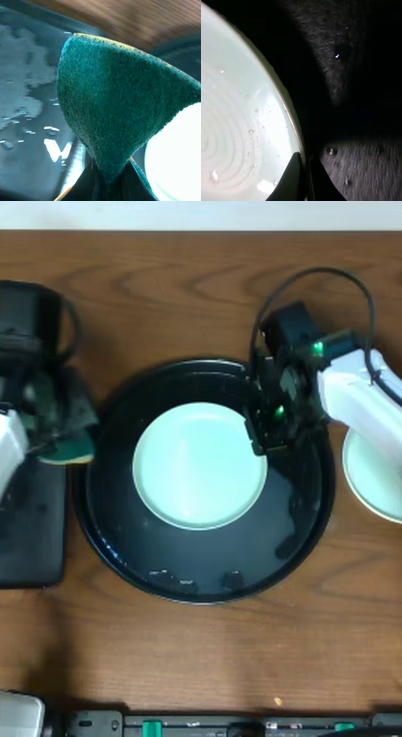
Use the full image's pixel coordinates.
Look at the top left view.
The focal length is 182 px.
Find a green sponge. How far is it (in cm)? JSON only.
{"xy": [119, 106], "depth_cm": 7.0}
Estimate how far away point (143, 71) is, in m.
0.069
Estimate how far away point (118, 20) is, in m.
0.249
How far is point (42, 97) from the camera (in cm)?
25.1
